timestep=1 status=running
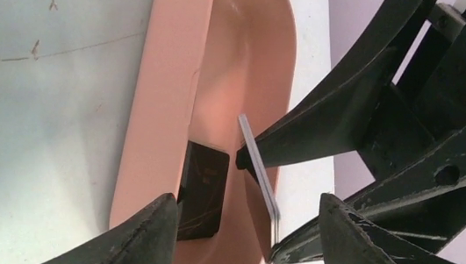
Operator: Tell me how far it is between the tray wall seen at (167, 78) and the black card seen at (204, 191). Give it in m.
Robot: Somewhere around 0.083 meters.
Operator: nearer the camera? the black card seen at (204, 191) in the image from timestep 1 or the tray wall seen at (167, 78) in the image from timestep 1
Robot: The tray wall is the nearer one.
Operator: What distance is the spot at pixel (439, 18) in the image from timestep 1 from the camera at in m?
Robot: 0.174 meters from the camera.
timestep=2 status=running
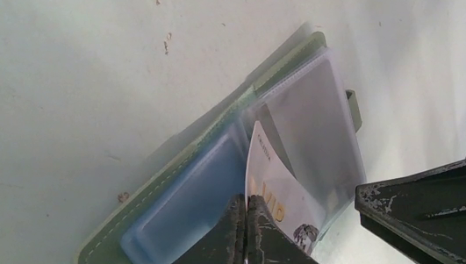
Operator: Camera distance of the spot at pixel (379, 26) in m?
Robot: That's 0.261 meters.
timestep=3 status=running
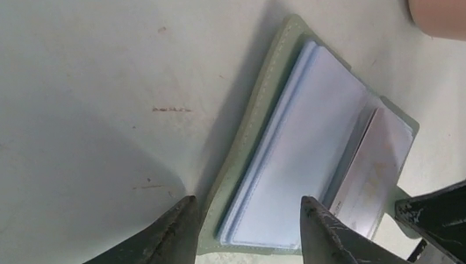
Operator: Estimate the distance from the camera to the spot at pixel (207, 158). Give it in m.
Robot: The camera is 0.151 meters from the spot at pixel (207, 158).
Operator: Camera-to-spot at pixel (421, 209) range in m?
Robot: It's roughly 0.240 meters from the lens.
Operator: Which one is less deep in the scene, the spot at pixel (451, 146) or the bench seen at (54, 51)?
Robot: The bench seen at (54, 51) is in front.
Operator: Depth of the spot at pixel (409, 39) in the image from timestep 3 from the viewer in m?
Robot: About 0.231 meters from the camera.
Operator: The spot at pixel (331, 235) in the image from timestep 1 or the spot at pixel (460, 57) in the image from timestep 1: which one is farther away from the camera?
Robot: The spot at pixel (460, 57) in the image from timestep 1, it's more distant.
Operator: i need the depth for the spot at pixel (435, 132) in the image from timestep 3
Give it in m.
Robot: The camera is 0.302 meters from the spot at pixel (435, 132) in the image from timestep 3.
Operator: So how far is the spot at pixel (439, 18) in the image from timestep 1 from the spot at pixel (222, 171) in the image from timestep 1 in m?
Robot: About 0.150 meters apart.
